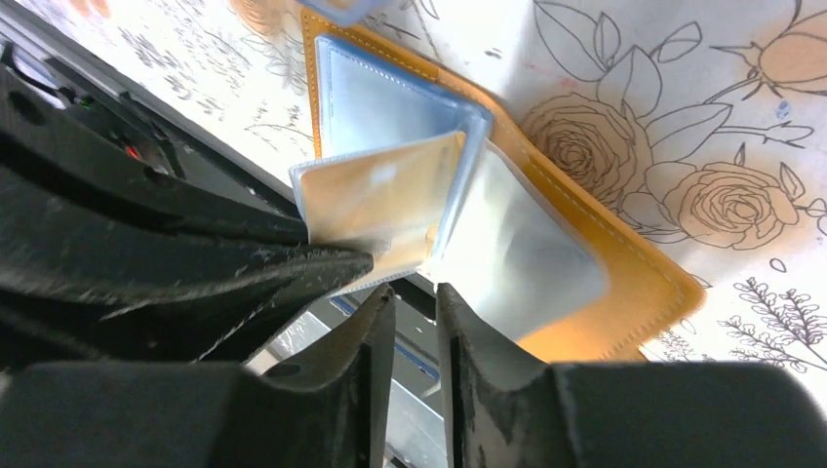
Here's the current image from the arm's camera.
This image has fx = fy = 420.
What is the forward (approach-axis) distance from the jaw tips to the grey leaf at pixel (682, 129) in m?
0.006

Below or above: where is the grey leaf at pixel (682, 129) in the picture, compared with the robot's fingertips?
above

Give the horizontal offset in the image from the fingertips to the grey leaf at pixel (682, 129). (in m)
right by 0.067

